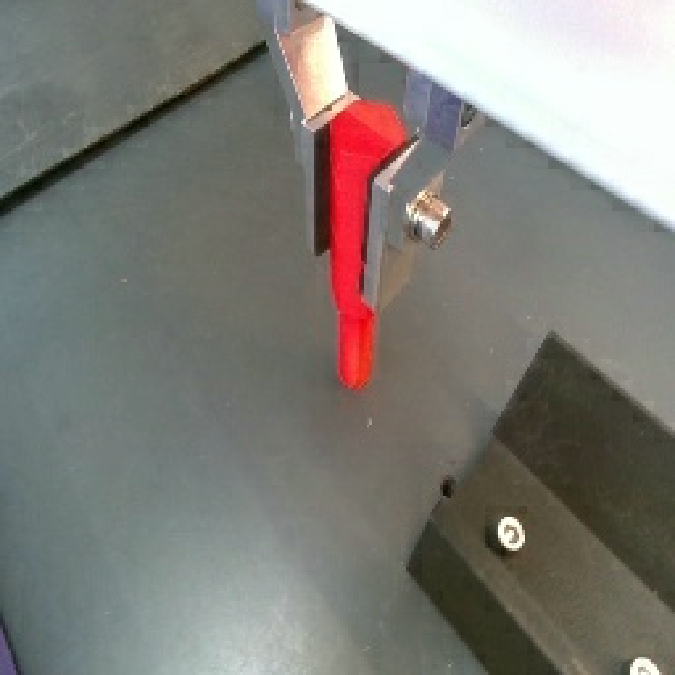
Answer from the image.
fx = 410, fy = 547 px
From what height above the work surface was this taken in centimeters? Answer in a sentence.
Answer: The lens's height over the work surface is 16.9 centimetres.
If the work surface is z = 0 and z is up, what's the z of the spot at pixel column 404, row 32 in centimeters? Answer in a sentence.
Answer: Relative to the work surface, the height of the spot at pixel column 404, row 32 is 13.2 centimetres.
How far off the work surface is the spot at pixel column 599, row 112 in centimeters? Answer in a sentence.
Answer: Measured up from the work surface, the spot at pixel column 599, row 112 is at 13.5 centimetres.
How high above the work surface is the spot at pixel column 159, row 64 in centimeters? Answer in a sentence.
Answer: Measured up from the work surface, the spot at pixel column 159, row 64 is at 2.0 centimetres.
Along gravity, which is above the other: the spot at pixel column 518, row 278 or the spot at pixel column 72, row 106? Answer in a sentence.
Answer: The one that's higher is the spot at pixel column 72, row 106.
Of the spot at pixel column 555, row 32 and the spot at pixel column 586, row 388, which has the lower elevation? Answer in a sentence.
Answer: The one that's lower is the spot at pixel column 586, row 388.
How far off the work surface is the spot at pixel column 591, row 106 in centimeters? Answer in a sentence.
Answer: Relative to the work surface, the height of the spot at pixel column 591, row 106 is 13.5 centimetres.
